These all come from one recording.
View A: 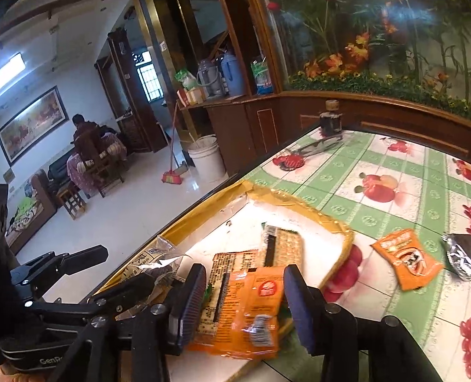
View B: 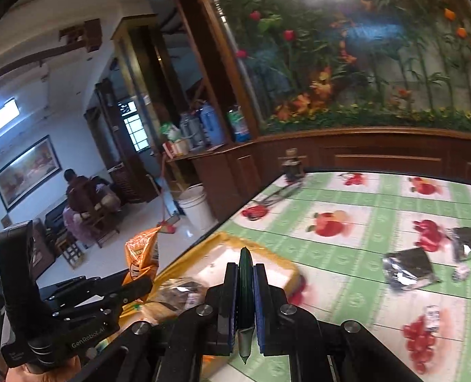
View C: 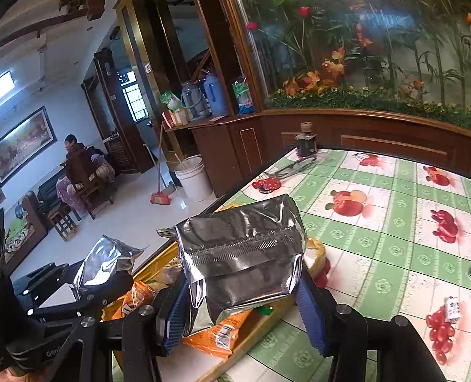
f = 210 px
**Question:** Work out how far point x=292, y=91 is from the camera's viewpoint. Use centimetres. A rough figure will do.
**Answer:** Approximately 121 cm.

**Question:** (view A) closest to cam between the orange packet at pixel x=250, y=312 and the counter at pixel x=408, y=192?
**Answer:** The orange packet, I think.

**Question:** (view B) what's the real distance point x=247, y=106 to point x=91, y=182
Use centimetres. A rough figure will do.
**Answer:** It's about 247 cm.

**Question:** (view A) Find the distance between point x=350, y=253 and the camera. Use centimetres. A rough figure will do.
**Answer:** About 21 cm.

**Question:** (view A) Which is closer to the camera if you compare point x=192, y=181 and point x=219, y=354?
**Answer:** Point x=219, y=354, by the look of it.

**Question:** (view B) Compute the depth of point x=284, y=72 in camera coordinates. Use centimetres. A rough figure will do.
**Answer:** Approximately 116 cm.

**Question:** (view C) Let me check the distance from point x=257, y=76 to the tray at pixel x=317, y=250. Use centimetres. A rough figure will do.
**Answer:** 135 cm or so.

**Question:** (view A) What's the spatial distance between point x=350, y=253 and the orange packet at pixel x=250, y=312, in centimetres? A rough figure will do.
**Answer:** It's about 15 cm.

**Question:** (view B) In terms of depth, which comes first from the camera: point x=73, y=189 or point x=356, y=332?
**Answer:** Point x=356, y=332 sits closer.

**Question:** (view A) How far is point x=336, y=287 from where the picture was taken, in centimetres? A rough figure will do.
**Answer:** Close to 18 cm.

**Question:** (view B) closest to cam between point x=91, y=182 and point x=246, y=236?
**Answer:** It's point x=246, y=236.

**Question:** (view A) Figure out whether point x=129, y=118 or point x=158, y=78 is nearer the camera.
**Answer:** Point x=158, y=78 is the nearer one.

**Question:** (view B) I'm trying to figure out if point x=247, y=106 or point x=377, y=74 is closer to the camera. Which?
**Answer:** I'd say point x=377, y=74.

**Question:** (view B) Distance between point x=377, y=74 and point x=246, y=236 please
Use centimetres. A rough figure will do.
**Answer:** Estimated: 113 cm.

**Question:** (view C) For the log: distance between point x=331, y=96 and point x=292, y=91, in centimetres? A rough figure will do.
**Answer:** About 25 cm.

